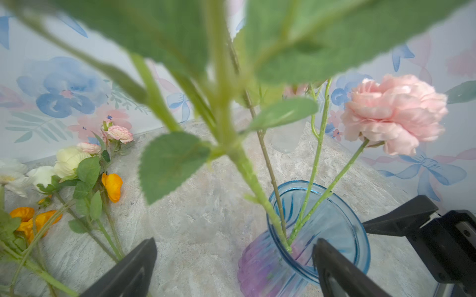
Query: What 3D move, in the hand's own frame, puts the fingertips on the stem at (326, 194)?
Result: 10.7 cm to the right; 3.7 cm down; 8.6 cm forward
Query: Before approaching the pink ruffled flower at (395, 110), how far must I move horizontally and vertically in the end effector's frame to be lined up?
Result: 13.3 cm to the right; 5.6 cm up
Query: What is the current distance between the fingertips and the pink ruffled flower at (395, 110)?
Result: 16.1 cm
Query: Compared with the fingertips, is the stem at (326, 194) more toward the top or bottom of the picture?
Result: top
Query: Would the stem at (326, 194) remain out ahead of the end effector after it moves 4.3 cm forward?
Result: yes
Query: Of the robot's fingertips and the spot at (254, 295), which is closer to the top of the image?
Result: the robot's fingertips
